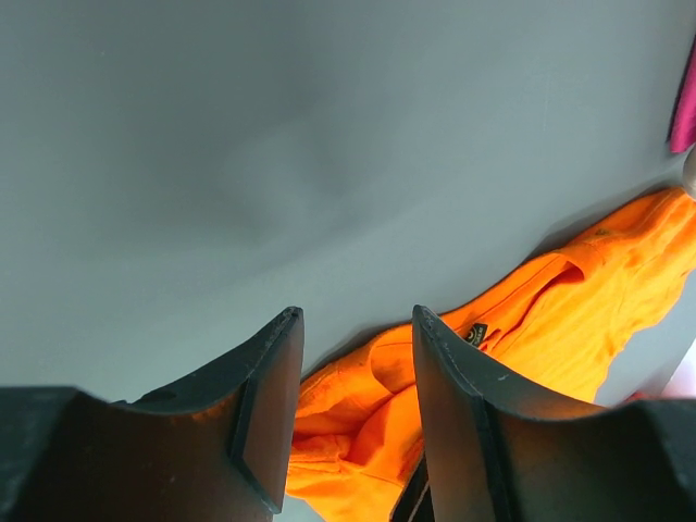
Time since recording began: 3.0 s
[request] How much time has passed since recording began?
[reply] 3.0 s
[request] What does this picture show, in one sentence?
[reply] Two dark gripper fingers are seen over a plain grey surface with a crumpled orange piece of fabric on it, and parts of other objects, including a pink one, at the right edge.
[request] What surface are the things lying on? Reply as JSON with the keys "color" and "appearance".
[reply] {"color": "grey", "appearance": "smooth and plain"}
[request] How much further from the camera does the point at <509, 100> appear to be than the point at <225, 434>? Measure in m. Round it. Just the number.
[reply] 0.11
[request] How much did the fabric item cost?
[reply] Can't tell from the photo.
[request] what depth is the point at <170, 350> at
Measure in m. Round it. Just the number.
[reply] 0.17
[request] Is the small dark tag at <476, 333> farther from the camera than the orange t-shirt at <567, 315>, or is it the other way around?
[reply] orange t-shirt
